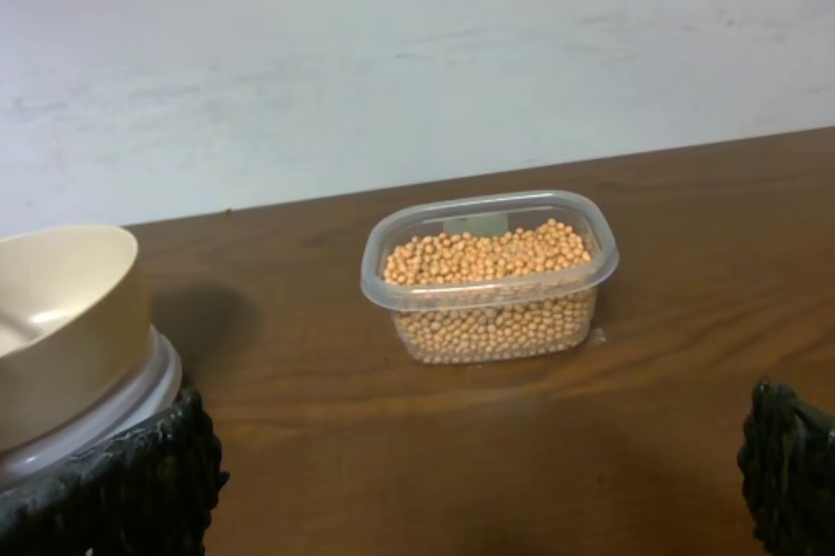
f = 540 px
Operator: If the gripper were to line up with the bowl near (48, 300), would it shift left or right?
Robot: left
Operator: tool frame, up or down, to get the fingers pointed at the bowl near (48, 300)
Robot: down
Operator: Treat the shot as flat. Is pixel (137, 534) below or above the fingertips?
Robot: below
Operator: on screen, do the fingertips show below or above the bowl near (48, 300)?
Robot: below
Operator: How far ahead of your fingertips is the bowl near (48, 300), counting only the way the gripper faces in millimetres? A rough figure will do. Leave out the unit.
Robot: 253
